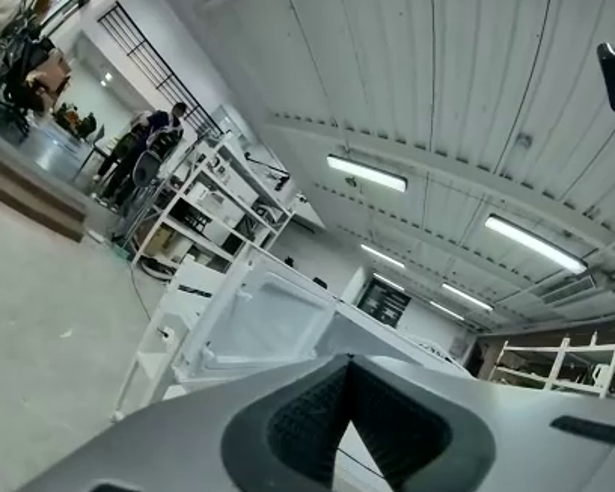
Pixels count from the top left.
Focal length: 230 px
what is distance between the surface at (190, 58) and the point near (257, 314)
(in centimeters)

405 cm

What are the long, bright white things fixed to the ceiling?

Ceiling lights

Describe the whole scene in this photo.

The photo shows a workshop-like room seen at a steep tilt, with a pale ribbed ceiling and white shelving units holding assorted items. A person in dark clothes is near some chairs at the upper left, and a large white bin-like structure is in the middle. Part of the gripper fills the bottom edge.

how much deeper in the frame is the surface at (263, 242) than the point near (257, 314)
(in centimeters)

381 cm

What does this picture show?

It shows a tilted view of an indoor workspace with shelves, ceiling lights and a person in the background, seen from a camera on a gripper.

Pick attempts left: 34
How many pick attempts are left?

34 pick attempts

